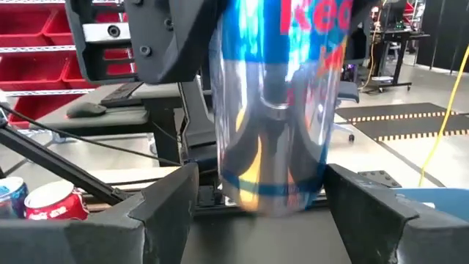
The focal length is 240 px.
Q1. Estimate the vertical offset, in the gripper frame, from the end-effector axis to the blue can at (277,48).
A1. up: 5.4 cm

Q2. How far away from the viewer does the soda can at (54,202) sit?
A2. 30.3 cm

Q3. to point at the soda can at (54,202) how must the gripper move in left right and up down
A3. left: 24.6 cm and down: 13.3 cm

Q4. sideways move needed to align with the blue can at (277,48)?
A4. right: 0.2 cm

